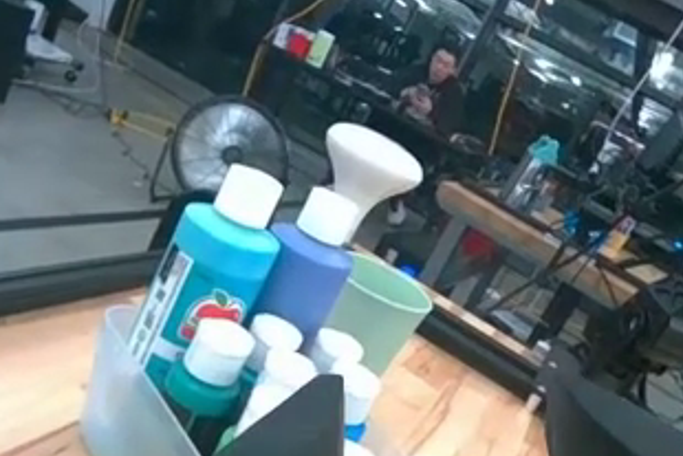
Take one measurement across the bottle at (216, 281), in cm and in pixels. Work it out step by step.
Actual size ≈ 4.6 cm
Edge pixels: (164, 257), (254, 299)
Size in the image = sqrt((254 - 164)^2 + (299 - 257)^2) = 99 px
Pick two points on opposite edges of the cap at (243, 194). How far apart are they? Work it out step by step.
Actual size ≈ 2.6 cm
Edge pixels: (223, 185), (273, 208)
Size in the image = sqrt((273 - 223)^2 + (208 - 185)^2) = 55 px
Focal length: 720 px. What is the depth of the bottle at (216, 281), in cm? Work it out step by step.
Depth = focal length * actual size / size in the image = 720 * 4.6 / 99 = 33.5 cm
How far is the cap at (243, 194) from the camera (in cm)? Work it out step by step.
Depth = focal length * actual size / size in the image = 720 * 2.6 / 55 = 34.0 cm
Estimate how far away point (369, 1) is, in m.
4.501
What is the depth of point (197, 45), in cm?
483.5
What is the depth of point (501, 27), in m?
4.378
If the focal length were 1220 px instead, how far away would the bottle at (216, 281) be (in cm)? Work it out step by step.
Depth = focal length * actual size / size in the image = 1220 * 4.6 / 99 = 56.7 cm
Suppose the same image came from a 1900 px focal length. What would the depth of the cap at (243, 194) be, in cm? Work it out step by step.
Depth = focal length * actual size / size in the image = 1900 * 2.6 / 55 = 89.8 cm
